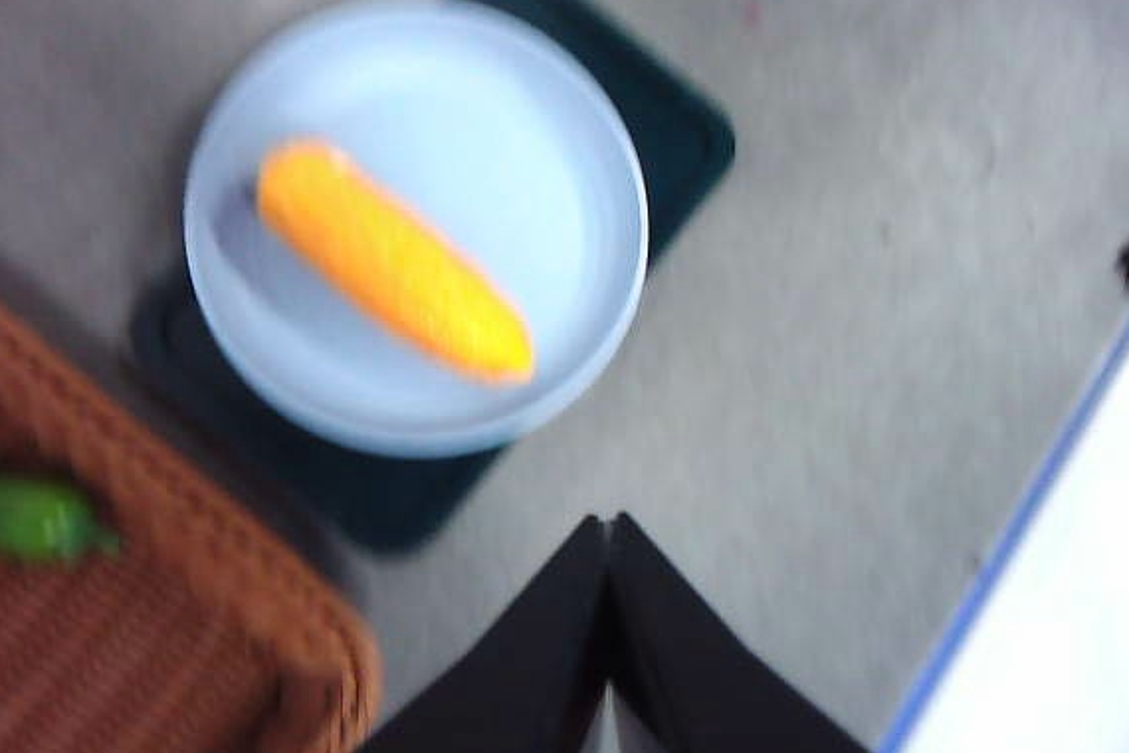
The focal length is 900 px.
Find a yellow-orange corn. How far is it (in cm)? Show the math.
Pixel: (337, 216)
Opposite edges: (267, 156), (525, 378)
Span in the image = √((525 − 267)² + (378 − 156)²) = 340 px
Actual span ≈ 14.9 cm
Depth = focal length × actual span ÷ span in the image = 900 × 14.9 ÷ 340 = 39.4 cm
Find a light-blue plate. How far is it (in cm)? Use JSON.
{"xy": [464, 107], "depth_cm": 45.2}
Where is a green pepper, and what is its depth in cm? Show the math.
Pixel: (24, 518)
Opposite edges: (36, 562), (43, 479)
Span in the image = √((43 − 36)² + (562 − 479)²) = 83 px
Actual span ≈ 3.1 cm
Depth = focal length × actual span ÷ span in the image = 900 × 3.1 ÷ 83 = 33.6 cm
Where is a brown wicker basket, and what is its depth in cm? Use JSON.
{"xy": [195, 658], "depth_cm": 36.8}
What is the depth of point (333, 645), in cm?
33.0
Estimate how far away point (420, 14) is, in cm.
44.1
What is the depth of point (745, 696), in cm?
7.7
